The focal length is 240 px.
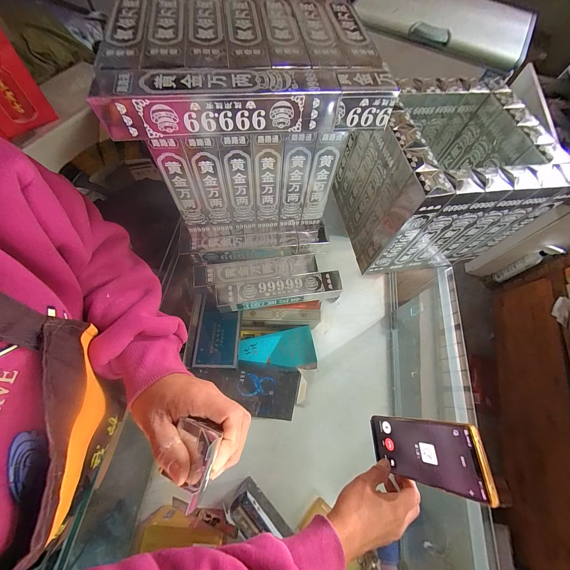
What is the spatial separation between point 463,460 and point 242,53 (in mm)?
510

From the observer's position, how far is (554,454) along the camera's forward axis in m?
0.898

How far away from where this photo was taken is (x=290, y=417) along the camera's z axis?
0.596 m

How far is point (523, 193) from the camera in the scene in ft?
1.076

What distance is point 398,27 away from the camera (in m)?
1.030

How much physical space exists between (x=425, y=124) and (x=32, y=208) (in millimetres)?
563

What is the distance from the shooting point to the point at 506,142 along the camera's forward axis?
0.387m

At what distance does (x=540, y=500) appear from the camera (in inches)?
34.49

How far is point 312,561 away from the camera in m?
0.248

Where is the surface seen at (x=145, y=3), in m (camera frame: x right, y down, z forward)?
(-0.163, -0.329, 0.285)

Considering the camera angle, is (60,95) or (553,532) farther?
(60,95)

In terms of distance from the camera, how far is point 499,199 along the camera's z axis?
12.97 inches

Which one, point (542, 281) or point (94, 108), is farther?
point (542, 281)

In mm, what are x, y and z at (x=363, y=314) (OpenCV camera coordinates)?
(227, 86, 701)

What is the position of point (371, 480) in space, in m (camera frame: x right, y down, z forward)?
(0.112, 0.253, 0.316)

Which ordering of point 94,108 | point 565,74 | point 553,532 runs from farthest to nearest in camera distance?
point 565,74
point 553,532
point 94,108

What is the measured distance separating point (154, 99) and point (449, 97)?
0.451m

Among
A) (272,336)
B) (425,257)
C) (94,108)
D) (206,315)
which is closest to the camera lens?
(94,108)

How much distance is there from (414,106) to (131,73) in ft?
1.356

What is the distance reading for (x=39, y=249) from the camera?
213 mm

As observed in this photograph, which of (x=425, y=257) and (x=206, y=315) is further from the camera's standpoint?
(x=206, y=315)

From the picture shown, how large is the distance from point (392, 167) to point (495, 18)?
129.5cm

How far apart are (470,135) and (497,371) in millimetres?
1138
